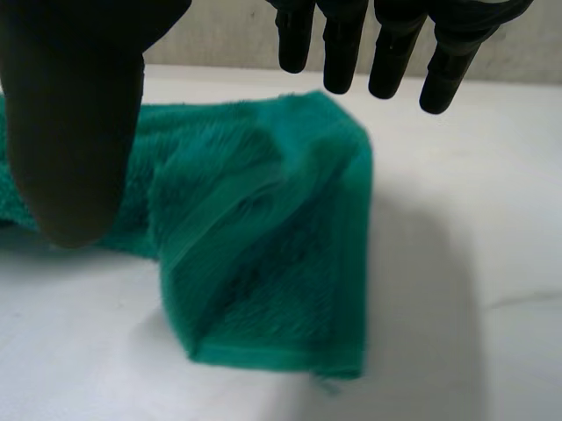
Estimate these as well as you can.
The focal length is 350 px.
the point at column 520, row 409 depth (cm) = 10.4
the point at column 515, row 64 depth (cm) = 51.1
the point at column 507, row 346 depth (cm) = 12.3
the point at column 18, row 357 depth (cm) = 12.8
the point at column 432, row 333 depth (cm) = 12.8
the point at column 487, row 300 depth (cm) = 14.1
